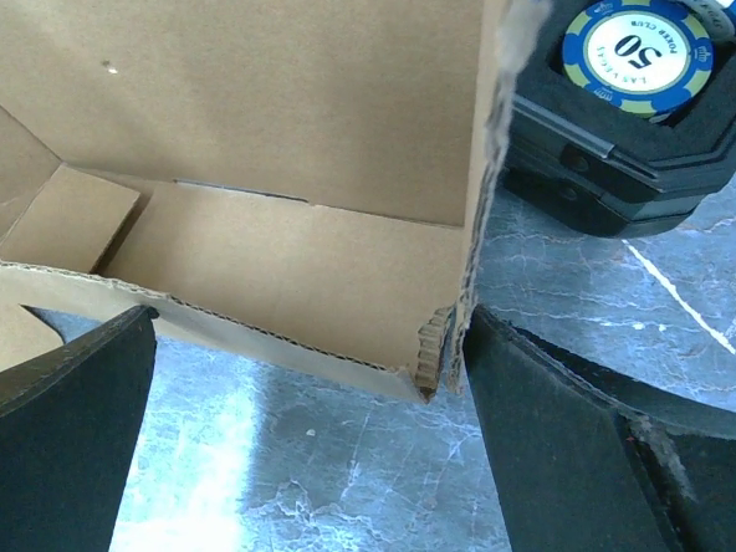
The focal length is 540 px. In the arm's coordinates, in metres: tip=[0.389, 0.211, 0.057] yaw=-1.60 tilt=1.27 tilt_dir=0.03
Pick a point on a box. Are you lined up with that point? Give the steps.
Box: at (182, 134)
Going straight down, the gripper lands at: (328, 345)
Gap right in the picture ≈ -0.046 m
Gap up in the picture ≈ 0.068 m
Picture right, in the arm's axes = (cos(yaw), sin(yaw)) = (cos(-1.60), sin(-1.60)) = (-0.029, -1.000)
Picture up, in the arm's axes = (-sin(yaw), cos(yaw)) = (1.000, -0.029)
Move = gap right × picture right + gap up × picture up = -0.046 × (-0.029, -1.000) + 0.068 × (1.000, -0.029) = (0.069, 0.044) m
Target = tip + move = (0.389, 0.211) + (0.069, 0.044) = (0.458, 0.255) m
Length of the move = √(0.069² + 0.044²) = 0.082 m
Lined up (within 0.02 m)? 0.082 ≥ 0.02, so no
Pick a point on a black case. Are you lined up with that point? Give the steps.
Black case: at (617, 173)
Going straight down, the gripper lands at: (328, 345)
Gap right in the picture ≈ 0.084 m
Gap up in the picture ≈ 0.032 m
Picture right, in the arm's axes = (cos(yaw), sin(yaw)) = (cos(-1.60), sin(-1.60)) = (-0.029, -1.000)
Picture up, in the arm's axes = (-sin(yaw), cos(yaw)) = (1.000, -0.029)
Move = gap right × picture right + gap up × picture up = 0.084 × (-0.029, -1.000) + 0.032 × (1.000, -0.029) = (0.030, -0.085) m
Target = tip + move = (0.389, 0.211) + (0.030, -0.085) = (0.419, 0.126) m
Length of the move = √(0.030² + (-0.085)²) = 0.090 m
Lined up (within 0.02 m)? 0.090 ≥ 0.02, so no
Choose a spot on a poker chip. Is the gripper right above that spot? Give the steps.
Poker chip: at (635, 47)
Going straight down, the gripper lands at: (328, 345)
Gap right in the picture ≈ 0.096 m
Gap up in the picture ≈ 0.072 m
Picture right, in the arm's axes = (cos(yaw), sin(yaw)) = (cos(-1.60), sin(-1.60)) = (-0.029, -1.000)
Picture up, in the arm's axes = (-sin(yaw), cos(yaw)) = (1.000, -0.029)
Move = gap right × picture right + gap up × picture up = 0.096 × (-0.029, -1.000) + 0.072 × (1.000, -0.029) = (0.069, -0.098) m
Target = tip + move = (0.389, 0.211) + (0.069, -0.098) = (0.458, 0.113) m
Length of the move = √(0.069² + (-0.098)²) = 0.120 m
Lined up (within 0.02 m)? 0.120 ≥ 0.02, so no
